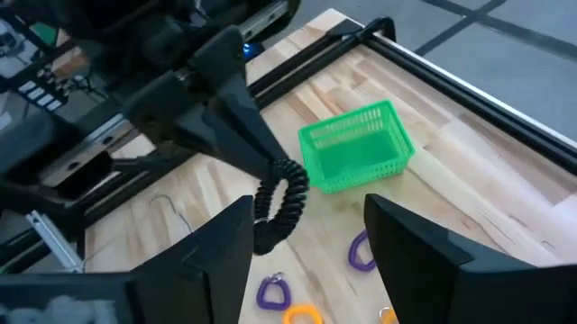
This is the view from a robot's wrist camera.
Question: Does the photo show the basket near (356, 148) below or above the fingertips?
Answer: above

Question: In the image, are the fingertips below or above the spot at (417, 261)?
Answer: above

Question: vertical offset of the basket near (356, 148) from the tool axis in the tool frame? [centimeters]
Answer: down by 9.8 centimeters

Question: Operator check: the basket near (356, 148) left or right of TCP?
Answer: right

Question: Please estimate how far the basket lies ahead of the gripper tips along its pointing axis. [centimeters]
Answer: 37.1 centimeters

